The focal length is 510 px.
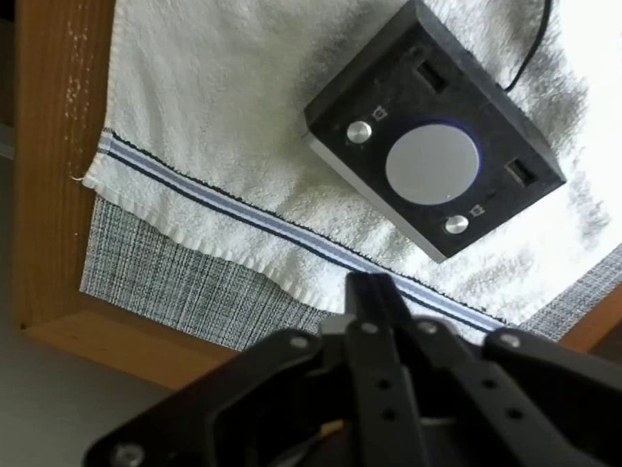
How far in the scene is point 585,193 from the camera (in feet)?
0.954

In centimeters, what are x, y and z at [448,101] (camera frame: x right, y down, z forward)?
(5.5, -5.4, 21.0)

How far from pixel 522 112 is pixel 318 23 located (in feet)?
0.358

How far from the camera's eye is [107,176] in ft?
1.055

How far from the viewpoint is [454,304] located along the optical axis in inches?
13.79

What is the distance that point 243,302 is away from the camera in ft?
1.238

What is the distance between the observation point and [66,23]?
0.911ft

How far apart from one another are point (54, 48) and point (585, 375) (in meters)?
0.304

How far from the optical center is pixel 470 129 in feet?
0.707

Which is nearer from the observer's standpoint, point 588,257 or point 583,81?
point 583,81

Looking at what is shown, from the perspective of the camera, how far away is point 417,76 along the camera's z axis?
20.5 centimetres

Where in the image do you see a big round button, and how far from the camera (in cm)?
[433,163], 22.1 cm

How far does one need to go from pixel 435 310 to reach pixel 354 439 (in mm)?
278

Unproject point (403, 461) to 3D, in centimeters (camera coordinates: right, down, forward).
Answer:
(1.4, 3.4, 7.6)

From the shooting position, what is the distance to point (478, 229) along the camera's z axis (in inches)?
9.52

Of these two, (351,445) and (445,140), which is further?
(445,140)

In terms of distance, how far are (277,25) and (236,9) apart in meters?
0.022

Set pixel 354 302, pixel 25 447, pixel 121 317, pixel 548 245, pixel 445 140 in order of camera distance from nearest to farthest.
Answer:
1. pixel 354 302
2. pixel 445 140
3. pixel 548 245
4. pixel 121 317
5. pixel 25 447
